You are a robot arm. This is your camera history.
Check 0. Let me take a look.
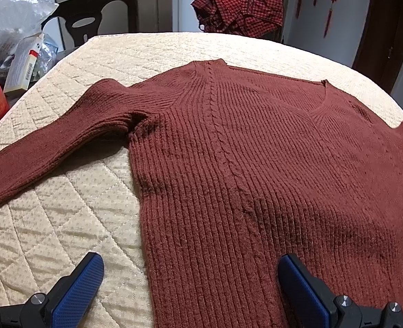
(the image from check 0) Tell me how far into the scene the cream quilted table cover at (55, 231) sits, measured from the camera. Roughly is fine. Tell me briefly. 12 centimetres from the camera.
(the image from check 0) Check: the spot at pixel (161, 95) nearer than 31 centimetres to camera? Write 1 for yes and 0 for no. 1
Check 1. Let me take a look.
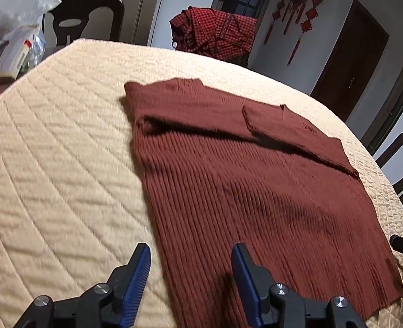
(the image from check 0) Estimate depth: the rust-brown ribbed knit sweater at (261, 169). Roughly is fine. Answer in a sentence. It's about 16 centimetres away.
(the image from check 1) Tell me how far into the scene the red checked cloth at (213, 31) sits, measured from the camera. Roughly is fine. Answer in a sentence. That's 100 centimetres.
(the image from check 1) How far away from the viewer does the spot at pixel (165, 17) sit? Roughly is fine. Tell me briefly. About 149 centimetres from the camera.
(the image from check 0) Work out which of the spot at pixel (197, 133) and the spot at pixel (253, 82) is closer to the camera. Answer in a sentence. The spot at pixel (197, 133) is closer to the camera.
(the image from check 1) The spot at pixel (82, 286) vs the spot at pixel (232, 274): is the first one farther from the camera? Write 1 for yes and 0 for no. 0
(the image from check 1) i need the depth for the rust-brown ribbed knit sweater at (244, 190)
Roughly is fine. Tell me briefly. Approximately 17 centimetres.
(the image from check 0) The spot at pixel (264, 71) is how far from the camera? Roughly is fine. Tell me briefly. Close to 34 centimetres.
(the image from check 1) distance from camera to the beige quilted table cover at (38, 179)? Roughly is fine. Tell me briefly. Looks like 13 centimetres.
